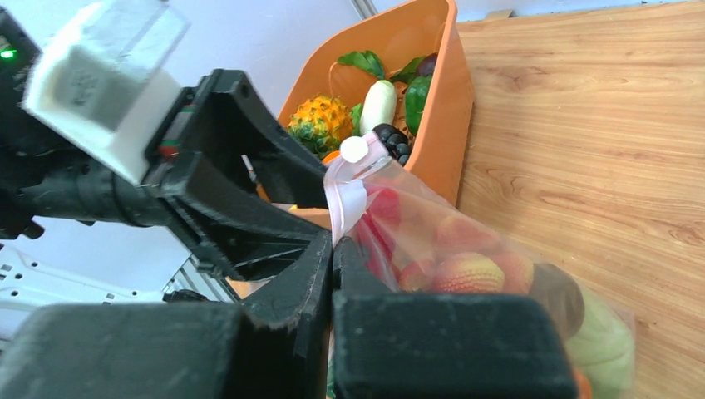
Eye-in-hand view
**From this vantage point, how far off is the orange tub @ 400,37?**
597 mm

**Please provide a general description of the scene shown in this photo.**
Black robotic grippers are positioned around a translucent bag that holds several colourful items resembling produce. Behind the bag is an open container with more fruit-like and vegetable-like items inside. A surface with a wood-grain pattern extends across the right side of the view.

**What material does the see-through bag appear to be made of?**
Clear plastic

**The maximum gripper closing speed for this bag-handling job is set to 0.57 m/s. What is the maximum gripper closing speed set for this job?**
0.57 m/s

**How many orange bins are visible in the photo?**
One

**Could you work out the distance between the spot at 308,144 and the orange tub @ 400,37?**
250 mm

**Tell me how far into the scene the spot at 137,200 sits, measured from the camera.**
189 mm

